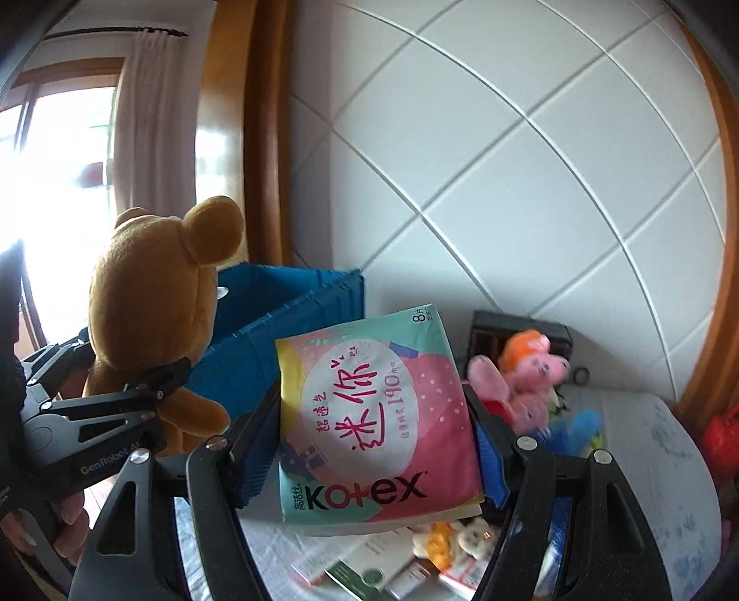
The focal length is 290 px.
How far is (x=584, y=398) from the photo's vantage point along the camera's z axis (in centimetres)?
61.8

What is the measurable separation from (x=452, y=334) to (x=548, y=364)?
0.397 meters

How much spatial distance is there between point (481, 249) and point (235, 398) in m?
0.693

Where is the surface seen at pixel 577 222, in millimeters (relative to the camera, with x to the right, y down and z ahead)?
(556, -242, 578)

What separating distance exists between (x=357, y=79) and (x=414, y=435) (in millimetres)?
980

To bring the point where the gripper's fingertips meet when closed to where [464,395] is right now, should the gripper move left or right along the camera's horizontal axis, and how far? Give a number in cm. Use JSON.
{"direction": "right", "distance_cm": 3.4}

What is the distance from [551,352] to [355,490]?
70.1 centimetres

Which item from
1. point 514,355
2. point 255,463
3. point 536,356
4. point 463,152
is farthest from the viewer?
point 463,152

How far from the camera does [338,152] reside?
31.52 inches

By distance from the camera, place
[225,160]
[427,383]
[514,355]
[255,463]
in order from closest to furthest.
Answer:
[255,463] → [427,383] → [514,355] → [225,160]

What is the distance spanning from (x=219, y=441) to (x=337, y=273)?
651 mm

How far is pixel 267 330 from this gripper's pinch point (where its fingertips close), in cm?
31.2

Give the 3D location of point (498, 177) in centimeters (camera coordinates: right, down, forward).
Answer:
(34.5, -35.9, 63.8)

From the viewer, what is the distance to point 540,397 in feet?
1.468

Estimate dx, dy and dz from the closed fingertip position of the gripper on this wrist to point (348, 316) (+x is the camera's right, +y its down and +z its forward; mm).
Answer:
(-46, -28, 493)

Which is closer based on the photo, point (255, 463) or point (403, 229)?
point (255, 463)

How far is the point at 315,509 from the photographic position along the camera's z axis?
7.6 cm

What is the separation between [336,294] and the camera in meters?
0.569

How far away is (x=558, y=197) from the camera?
1.910ft

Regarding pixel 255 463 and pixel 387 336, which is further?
pixel 387 336

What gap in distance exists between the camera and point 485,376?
0.427 meters

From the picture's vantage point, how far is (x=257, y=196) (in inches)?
33.58

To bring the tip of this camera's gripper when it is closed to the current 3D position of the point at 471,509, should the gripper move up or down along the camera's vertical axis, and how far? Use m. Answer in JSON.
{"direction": "down", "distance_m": 0.029}

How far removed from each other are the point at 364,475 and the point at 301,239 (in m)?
0.974

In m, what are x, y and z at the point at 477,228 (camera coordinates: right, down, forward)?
(0.298, -0.231, 0.715)

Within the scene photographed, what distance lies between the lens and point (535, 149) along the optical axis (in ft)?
1.839

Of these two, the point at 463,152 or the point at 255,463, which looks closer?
the point at 255,463
